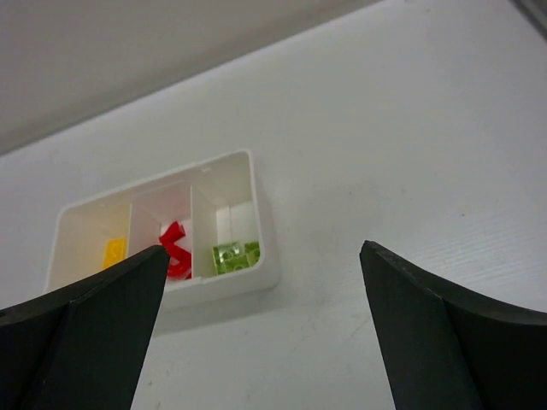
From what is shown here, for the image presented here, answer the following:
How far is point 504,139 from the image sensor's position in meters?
0.384

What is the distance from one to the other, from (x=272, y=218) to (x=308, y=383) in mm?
194

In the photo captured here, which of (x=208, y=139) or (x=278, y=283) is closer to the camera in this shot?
(x=278, y=283)

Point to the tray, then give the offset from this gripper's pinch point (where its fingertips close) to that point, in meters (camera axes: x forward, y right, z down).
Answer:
[256,213], offset (0.193, -0.013, -0.013)

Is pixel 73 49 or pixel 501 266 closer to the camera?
pixel 501 266

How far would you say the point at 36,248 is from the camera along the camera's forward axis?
1.822ft

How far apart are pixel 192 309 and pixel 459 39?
513mm

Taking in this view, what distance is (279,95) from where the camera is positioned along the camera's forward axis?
53.2 cm

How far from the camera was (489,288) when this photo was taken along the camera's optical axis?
323 millimetres

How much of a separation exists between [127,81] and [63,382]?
63.2 cm

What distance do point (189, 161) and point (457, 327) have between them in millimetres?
499

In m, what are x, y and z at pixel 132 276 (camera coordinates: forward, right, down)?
(0.114, -0.048, 0.023)

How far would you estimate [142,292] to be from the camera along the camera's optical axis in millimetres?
122

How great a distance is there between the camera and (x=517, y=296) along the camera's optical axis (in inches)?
12.31

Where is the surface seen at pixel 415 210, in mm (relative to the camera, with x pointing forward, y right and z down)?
(380, 159, 4)

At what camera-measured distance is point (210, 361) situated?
0.378 metres

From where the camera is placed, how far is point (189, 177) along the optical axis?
0.394 metres
